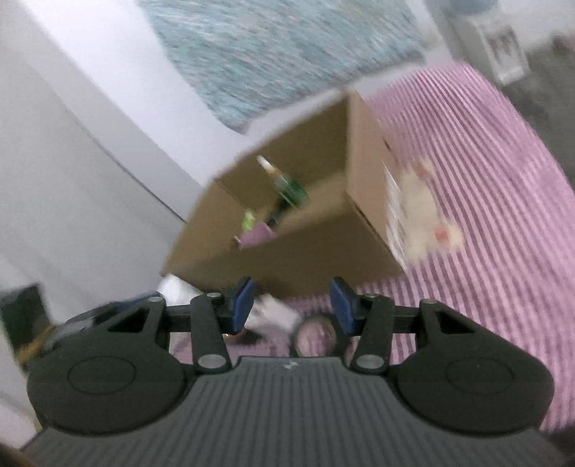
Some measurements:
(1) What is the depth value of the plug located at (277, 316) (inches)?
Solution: 9.8 in
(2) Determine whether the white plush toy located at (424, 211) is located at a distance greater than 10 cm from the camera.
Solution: yes
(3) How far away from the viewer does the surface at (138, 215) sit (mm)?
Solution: 1202 mm
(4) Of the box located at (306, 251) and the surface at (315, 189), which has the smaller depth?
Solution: the box located at (306, 251)
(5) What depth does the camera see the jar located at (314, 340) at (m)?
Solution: 0.235 m
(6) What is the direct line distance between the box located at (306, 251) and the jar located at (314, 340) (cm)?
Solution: 8.7 cm
